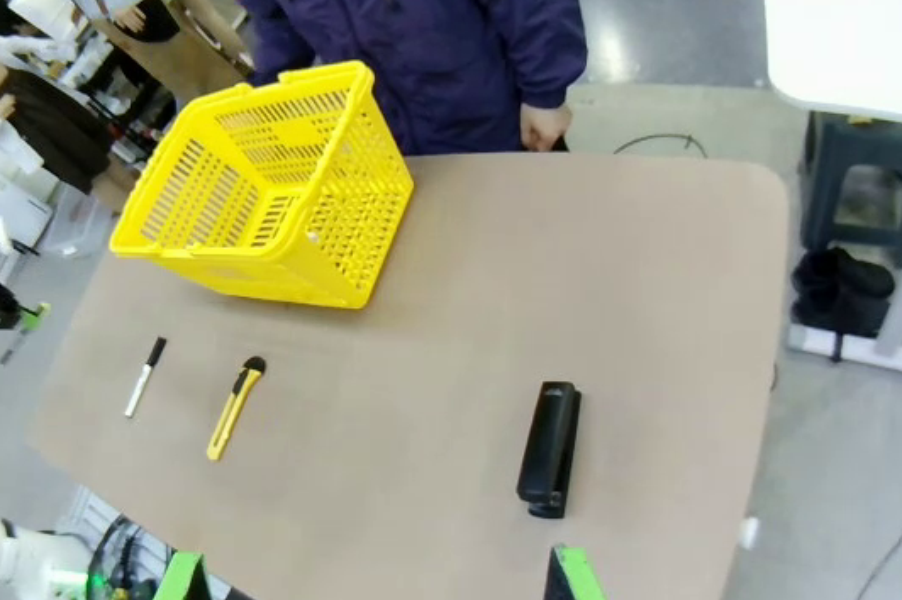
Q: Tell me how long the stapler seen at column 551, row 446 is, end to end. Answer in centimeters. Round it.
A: 12
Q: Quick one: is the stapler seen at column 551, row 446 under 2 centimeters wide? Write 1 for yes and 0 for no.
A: 0
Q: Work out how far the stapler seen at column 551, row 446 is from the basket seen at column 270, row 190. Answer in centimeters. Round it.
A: 62
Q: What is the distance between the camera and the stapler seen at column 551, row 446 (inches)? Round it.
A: 20
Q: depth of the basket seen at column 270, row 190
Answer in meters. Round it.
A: 0.91
